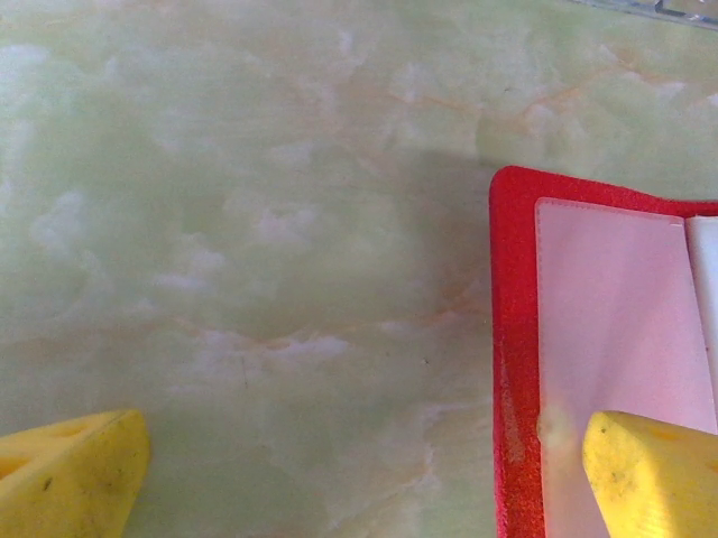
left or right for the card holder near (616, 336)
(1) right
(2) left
(1) right

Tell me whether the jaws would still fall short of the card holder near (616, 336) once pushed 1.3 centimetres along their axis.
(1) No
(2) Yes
(2) Yes

